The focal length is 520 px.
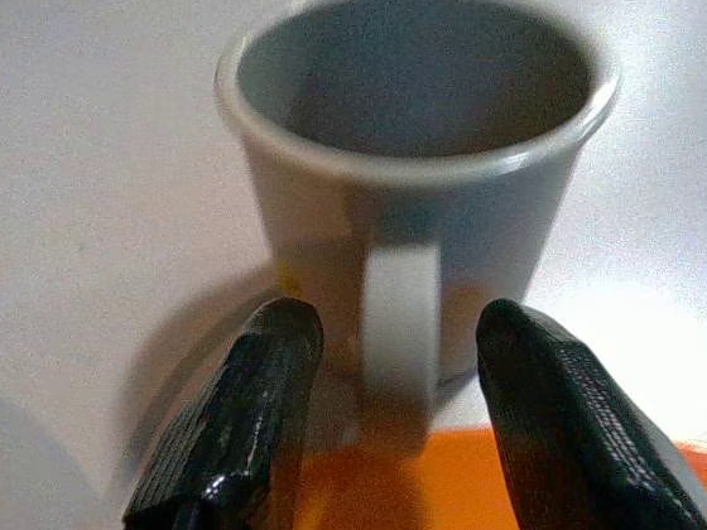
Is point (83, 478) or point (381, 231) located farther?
point (83, 478)

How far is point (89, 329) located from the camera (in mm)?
170

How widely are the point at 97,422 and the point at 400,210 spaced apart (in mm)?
115

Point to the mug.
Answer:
(418, 164)

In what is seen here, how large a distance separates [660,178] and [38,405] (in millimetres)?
237

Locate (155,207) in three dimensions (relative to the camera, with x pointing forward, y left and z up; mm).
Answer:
(207, 79, 23)

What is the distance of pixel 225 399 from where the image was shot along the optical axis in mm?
66

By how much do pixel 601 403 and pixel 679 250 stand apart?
0.480ft

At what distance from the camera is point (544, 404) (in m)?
0.070

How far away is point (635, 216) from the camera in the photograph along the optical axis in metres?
0.193

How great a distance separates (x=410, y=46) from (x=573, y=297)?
9.6 centimetres

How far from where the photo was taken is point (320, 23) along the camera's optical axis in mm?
132

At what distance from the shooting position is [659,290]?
17.1 cm

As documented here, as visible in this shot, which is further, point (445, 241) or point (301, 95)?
point (301, 95)

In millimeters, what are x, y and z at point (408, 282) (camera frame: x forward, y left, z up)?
(86, -9, -3)

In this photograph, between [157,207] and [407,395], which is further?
[157,207]

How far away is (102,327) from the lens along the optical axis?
17.1 centimetres

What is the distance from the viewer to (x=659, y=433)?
62 mm
